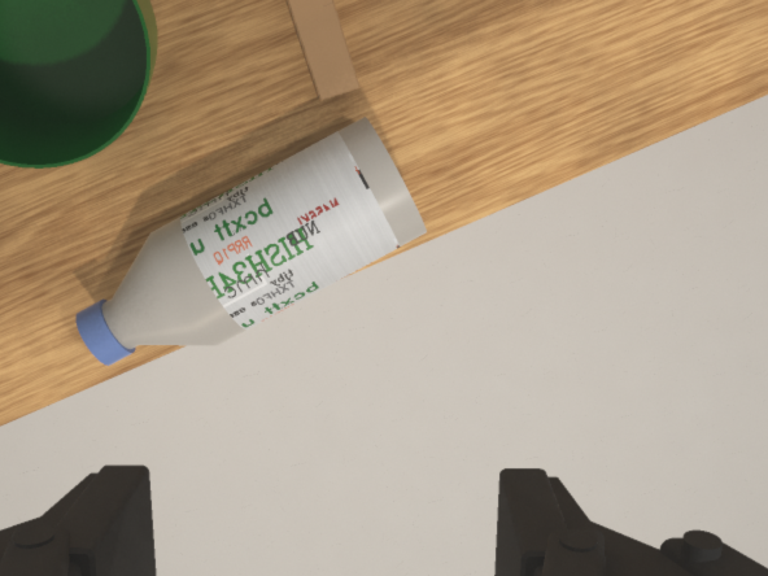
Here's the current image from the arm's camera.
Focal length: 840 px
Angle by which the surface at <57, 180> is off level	0 degrees
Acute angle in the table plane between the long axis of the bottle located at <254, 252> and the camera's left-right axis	27 degrees
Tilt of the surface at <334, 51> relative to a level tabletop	0 degrees
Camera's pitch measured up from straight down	23 degrees
